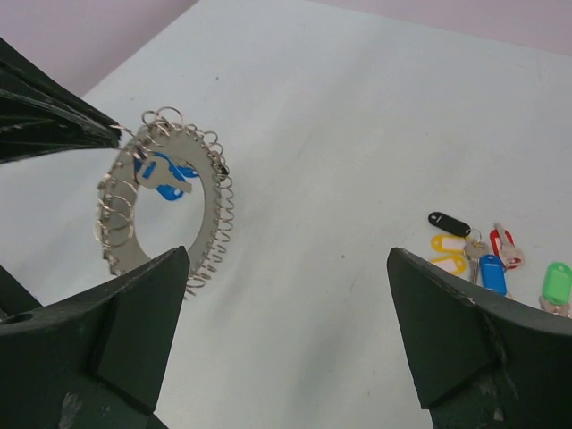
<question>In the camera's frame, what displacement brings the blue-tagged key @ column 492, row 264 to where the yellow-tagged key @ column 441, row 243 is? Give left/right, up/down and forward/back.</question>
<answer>Left: 4.2 centimeters, up: 2.0 centimeters, forward: 2.7 centimeters</answer>
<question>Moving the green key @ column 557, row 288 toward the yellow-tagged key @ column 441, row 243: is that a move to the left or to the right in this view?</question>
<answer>Left</answer>
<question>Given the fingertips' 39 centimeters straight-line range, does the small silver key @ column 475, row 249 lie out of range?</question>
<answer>No</answer>
